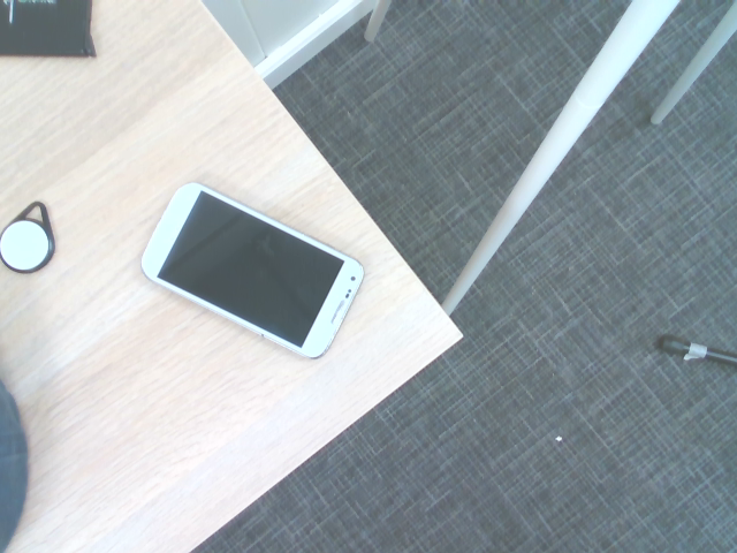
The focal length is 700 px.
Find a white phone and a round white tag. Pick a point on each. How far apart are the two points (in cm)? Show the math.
White phone: pixel (255, 269), depth ≈ 40.6 cm
Round white tag: pixel (23, 241), depth ≈ 41.4 cm
Gap in the image plane ≈ 13.7 cm
Depth gap = 41.4 - 40.6 = 0.8 cm
Total distance = √(gap in the image plane² + depth gap²) = √(13.7² + 0.8²) = 13.7 cm
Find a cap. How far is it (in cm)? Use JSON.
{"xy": [7, 462], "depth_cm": 39.1}
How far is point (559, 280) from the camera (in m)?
1.106
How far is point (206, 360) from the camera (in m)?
0.412
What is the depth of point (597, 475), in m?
1.090
